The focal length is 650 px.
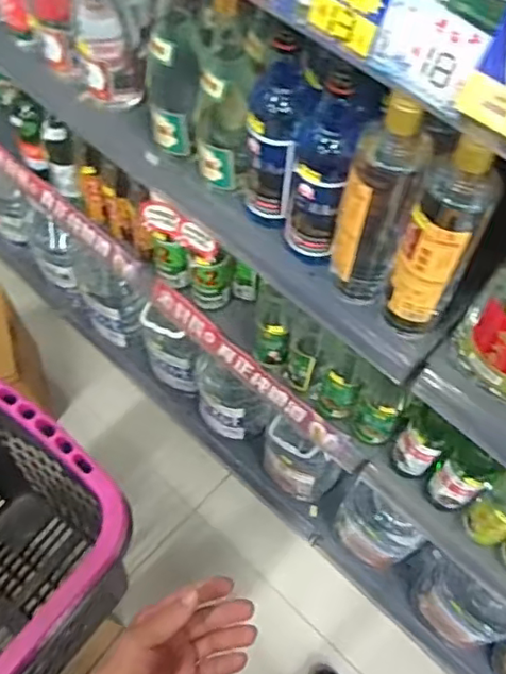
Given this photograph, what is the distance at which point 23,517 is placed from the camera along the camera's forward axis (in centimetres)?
113.1

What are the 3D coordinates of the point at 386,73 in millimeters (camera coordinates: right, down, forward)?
(91, -178, 445)

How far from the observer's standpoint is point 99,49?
0.77 m

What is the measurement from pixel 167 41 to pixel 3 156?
2.270ft

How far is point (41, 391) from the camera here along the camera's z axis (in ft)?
5.28

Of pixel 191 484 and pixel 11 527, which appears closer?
pixel 11 527

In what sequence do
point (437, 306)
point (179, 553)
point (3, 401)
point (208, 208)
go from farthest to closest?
point (179, 553)
point (208, 208)
point (3, 401)
point (437, 306)

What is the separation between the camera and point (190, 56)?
70.9 centimetres

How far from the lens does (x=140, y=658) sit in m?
0.48

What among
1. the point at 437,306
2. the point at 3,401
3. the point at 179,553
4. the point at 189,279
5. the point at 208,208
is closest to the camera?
the point at 437,306

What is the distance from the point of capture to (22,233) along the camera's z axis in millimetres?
1412

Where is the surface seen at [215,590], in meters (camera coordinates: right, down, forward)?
(-0.032, 0.218, 0.553)

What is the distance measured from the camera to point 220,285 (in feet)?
3.41

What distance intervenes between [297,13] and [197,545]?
120.5 centimetres

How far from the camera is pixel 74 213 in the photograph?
3.881 feet

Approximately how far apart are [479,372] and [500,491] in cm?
23.6

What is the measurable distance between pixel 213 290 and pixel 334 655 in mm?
797

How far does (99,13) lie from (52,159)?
42.2 cm

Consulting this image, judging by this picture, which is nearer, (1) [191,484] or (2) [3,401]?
(2) [3,401]

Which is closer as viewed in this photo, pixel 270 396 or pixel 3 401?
pixel 3 401

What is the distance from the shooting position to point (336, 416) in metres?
0.97

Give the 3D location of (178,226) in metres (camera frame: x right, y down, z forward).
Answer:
(-0.109, -0.161, 0.959)

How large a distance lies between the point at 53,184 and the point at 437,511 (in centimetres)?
84.5
